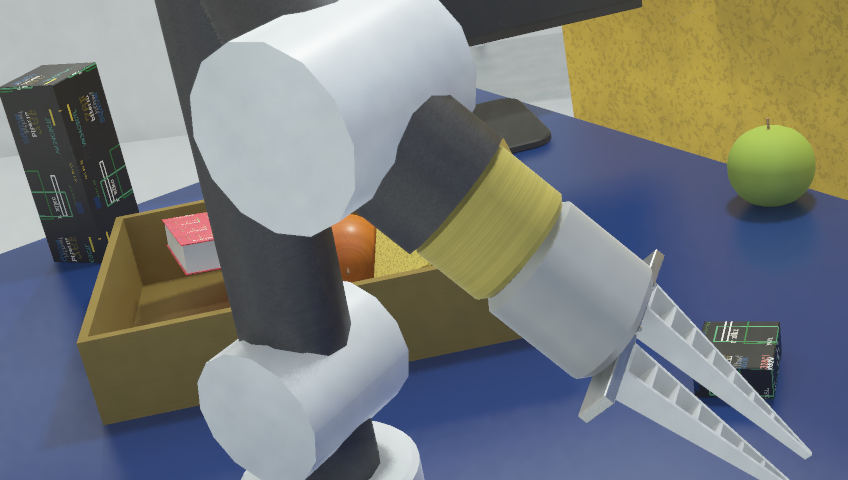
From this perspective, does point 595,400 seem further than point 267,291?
No

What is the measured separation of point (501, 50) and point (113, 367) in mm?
2118

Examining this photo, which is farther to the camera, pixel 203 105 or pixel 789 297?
pixel 789 297

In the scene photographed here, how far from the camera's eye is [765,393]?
87.0 centimetres

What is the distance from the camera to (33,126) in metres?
1.261

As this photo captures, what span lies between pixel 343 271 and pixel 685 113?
633 millimetres

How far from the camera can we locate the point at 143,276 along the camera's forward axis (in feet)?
4.027

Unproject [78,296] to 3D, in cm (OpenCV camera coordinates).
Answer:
(-34.0, 5.6, 124.2)

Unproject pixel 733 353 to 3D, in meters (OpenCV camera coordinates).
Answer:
(0.217, 0.080, 0.886)

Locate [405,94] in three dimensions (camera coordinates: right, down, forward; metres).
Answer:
(-0.008, -0.064, 0.555)

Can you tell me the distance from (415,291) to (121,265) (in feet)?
1.043

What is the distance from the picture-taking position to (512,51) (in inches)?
116.55

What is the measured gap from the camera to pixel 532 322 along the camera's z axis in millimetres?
575

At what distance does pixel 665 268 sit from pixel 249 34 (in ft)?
2.010

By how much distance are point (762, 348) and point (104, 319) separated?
0.526 metres

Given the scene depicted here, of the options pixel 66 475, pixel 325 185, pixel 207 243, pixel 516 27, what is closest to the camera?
pixel 325 185

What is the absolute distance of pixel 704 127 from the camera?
1537mm

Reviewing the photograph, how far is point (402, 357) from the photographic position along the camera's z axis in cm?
80.6

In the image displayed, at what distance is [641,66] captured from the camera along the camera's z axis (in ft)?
5.248

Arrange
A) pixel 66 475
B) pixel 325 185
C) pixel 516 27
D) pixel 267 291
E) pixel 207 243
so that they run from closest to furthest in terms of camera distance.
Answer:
pixel 325 185, pixel 267 291, pixel 66 475, pixel 207 243, pixel 516 27

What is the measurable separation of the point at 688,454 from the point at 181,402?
40.4cm

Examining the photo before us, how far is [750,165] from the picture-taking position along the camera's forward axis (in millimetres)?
1117
